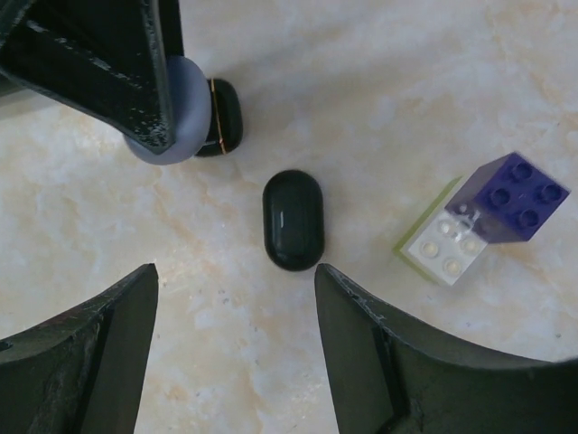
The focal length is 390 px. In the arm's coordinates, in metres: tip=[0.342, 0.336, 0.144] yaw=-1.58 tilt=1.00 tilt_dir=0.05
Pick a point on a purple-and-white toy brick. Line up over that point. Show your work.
Purple-and-white toy brick: pixel (488, 217)
Spot straight below the gripper: (253, 272)
Offset right in the picture: about 0.121 m
Offset up in the picture: about 0.028 m
Picture right, in the arm's axes = (cos(yaw), sin(yaw)) = (cos(-1.58), sin(-1.58)) = (-0.009, -1.000)
Picture up, in the arm's axes = (-sin(yaw), cos(yaw)) = (1.000, -0.009)
Move = offset right * picture right + offset up * picture up = 0.121 * (-0.009, -1.000) + 0.028 * (1.000, -0.009) = (0.027, -0.121) m
Goal = tip + move = (0.342, 0.336) + (0.027, -0.121) = (0.369, 0.215) m
Distance to move = sqrt(0.027^2 + (-0.121)^2) = 0.124 m
Lined up already (within 0.02 m)? 0.124 >= 0.02, so no
